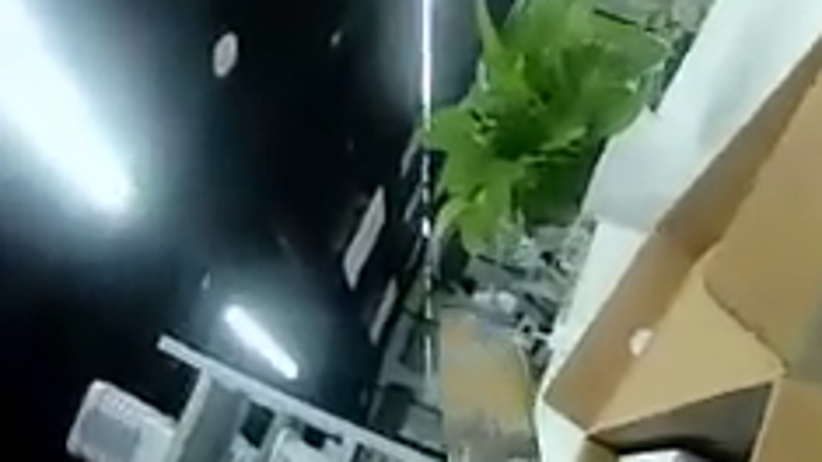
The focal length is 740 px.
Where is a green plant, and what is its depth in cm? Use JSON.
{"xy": [571, 71], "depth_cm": 81.2}
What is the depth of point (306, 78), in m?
4.093
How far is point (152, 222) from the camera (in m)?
3.175
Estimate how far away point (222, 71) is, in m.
3.288
